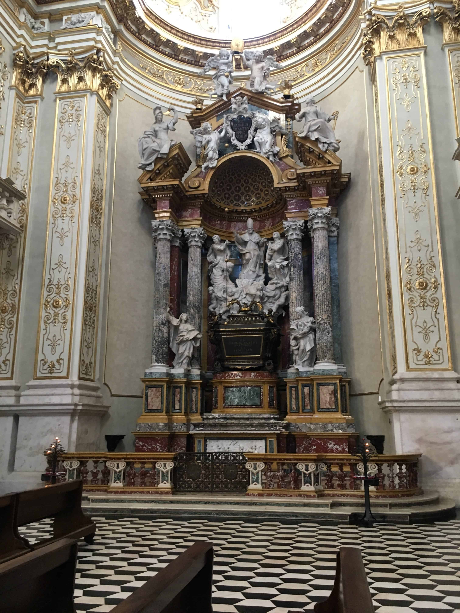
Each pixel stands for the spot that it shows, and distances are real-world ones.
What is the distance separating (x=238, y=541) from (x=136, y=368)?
7.03 metres

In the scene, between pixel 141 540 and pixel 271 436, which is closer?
pixel 141 540

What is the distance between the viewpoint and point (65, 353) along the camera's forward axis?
10.7m

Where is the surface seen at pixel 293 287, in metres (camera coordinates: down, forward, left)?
(-0.43, 11.94, -1.43)

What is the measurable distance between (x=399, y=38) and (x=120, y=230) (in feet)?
24.0

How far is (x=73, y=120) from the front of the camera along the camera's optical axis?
38.8ft

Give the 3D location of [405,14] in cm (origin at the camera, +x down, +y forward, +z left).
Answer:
(-599, 1095, -360)

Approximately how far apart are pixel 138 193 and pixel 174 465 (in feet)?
24.3

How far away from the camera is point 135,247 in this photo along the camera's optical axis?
12945mm

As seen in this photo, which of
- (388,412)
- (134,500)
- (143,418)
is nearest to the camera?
(134,500)

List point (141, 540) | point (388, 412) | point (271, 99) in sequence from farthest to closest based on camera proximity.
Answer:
point (271, 99), point (388, 412), point (141, 540)

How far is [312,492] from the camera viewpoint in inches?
301

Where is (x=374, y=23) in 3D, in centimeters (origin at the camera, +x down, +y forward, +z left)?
(-587, 1109, -300)

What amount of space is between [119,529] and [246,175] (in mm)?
9345

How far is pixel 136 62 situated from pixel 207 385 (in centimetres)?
875

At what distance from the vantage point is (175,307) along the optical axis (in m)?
12.3

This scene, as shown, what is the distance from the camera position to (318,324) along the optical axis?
1123 centimetres

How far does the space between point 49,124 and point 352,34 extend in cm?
747

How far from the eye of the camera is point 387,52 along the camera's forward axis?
429 inches

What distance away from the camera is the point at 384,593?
13.4 ft

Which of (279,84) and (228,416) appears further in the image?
(279,84)

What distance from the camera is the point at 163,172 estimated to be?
12.5 meters
